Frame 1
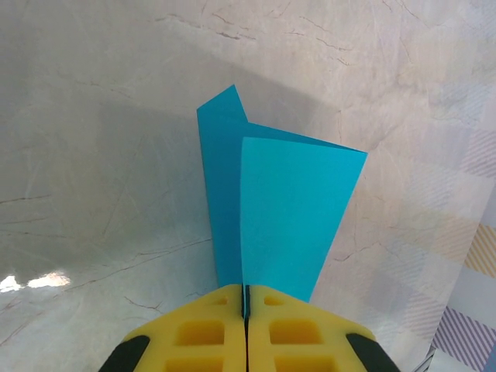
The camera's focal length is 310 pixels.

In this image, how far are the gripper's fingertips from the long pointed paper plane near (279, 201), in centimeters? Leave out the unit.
6
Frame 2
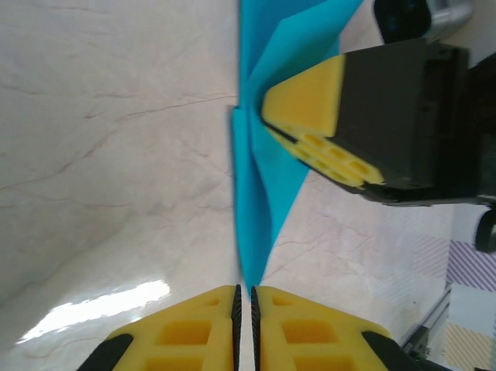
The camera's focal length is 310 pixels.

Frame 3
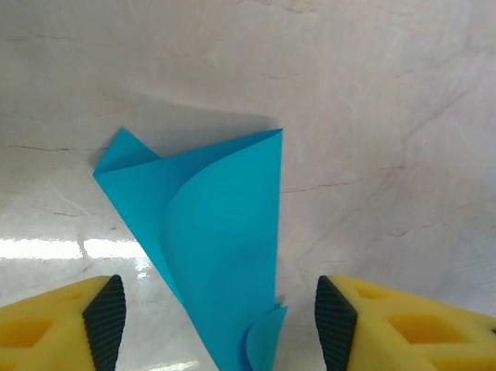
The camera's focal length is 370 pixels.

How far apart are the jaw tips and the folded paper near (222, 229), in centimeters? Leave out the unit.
7
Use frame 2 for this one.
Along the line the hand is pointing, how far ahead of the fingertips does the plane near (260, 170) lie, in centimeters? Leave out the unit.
7
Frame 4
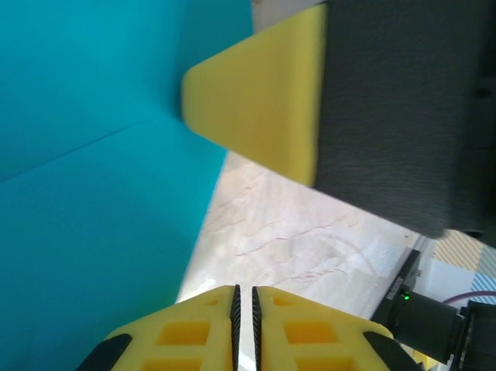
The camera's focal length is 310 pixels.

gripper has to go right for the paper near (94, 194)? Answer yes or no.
no
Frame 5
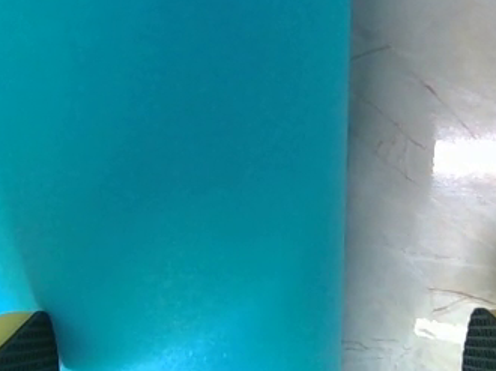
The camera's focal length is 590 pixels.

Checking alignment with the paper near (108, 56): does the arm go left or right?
left
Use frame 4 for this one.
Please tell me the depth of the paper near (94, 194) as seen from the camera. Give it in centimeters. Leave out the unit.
7
